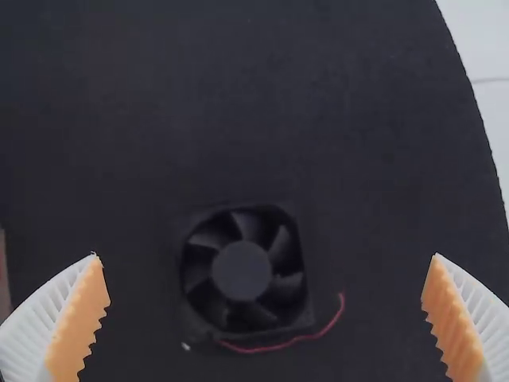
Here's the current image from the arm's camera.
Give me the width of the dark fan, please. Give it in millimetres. Approx. 89mm.
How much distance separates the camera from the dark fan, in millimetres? Approx. 306mm.
